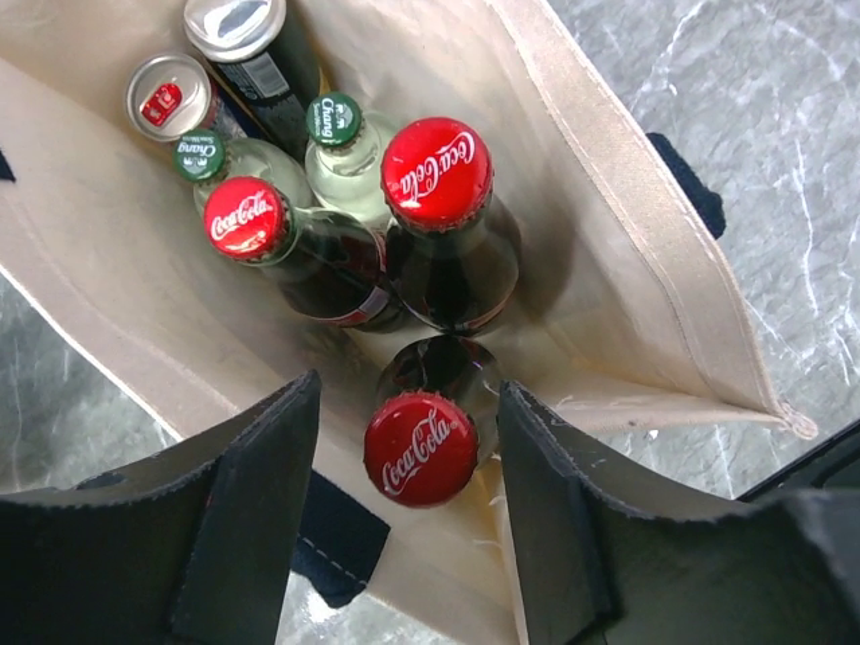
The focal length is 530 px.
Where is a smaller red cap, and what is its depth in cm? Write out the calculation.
Position in the image: (243, 214)
Endpoints: (244, 178), (244, 260)
Apparent size = 260 - 178 = 82 px
True size ≈ 2.6 cm
Depth = focal length × true size / apparent size = 530 × 2.6 / 82 = 16.8 cm
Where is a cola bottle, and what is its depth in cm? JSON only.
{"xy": [432, 429], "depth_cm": 12.1}
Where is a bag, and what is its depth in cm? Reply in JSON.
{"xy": [625, 329], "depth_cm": 22.0}
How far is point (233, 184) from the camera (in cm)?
16.9
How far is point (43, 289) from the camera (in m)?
0.168
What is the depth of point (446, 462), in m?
0.120
